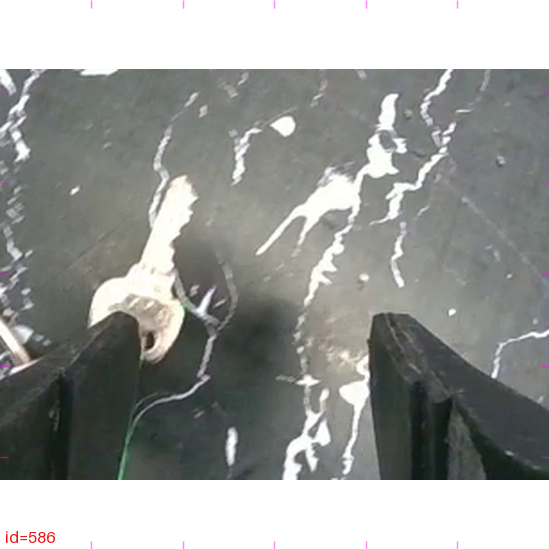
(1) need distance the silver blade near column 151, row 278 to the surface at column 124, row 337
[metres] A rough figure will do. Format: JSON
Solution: {"result_m": 0.07}
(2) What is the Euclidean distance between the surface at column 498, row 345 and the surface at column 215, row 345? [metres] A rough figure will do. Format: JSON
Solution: {"result_m": 0.09}
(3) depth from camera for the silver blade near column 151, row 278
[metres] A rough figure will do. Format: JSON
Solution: {"result_m": 0.20}
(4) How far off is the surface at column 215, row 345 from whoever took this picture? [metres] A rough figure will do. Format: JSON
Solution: {"result_m": 0.20}
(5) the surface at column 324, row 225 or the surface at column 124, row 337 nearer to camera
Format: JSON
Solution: {"result": "surface at column 124, row 337"}
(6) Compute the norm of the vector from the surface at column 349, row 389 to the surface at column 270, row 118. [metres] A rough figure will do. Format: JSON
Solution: {"result_m": 0.08}
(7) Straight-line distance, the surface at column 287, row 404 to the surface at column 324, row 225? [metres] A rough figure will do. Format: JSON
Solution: {"result_m": 0.05}
